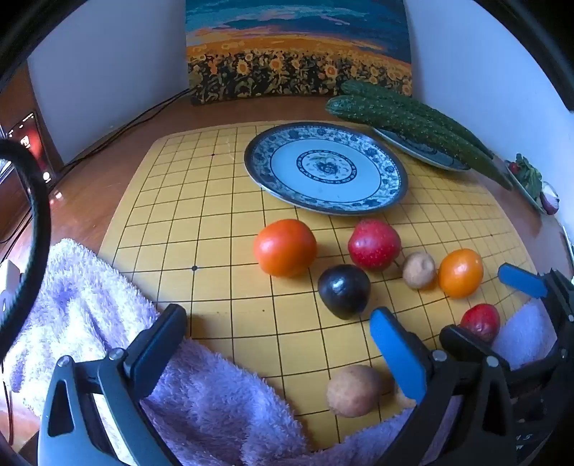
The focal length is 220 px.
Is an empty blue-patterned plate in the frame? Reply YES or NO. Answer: YES
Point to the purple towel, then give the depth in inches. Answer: column 215, row 405, 3.0 in
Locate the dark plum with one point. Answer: column 344, row 291
